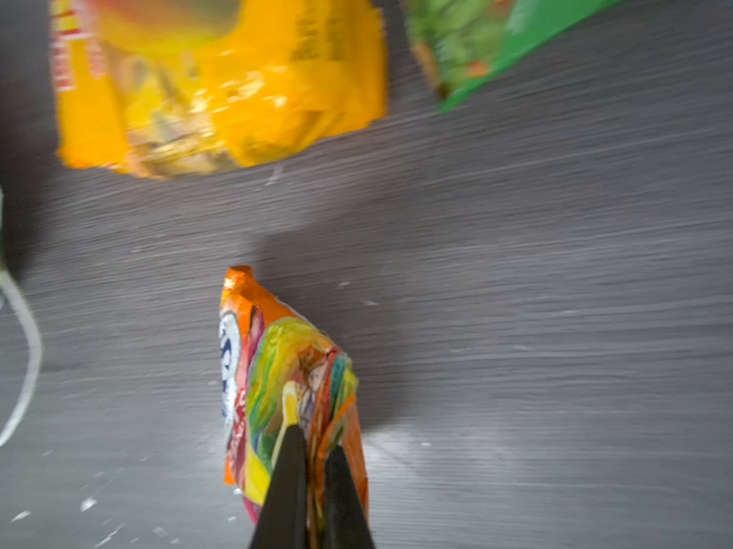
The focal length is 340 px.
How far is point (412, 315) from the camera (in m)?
0.187
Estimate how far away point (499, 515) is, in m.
0.183
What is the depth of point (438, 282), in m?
0.182
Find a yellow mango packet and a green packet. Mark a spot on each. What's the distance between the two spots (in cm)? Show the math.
Yellow mango packet: at (213, 64), depth ≈ 14.2 cm
Green packet: at (482, 11), depth ≈ 13.8 cm
Difference across the image ≈ 11.2 cm
Depth difference = 14.2 − 13.8 = 0.4 cm
Distance = √(difference across the image² + depth difference²) = √(11.2² + 0.4²) = 11.2 cm
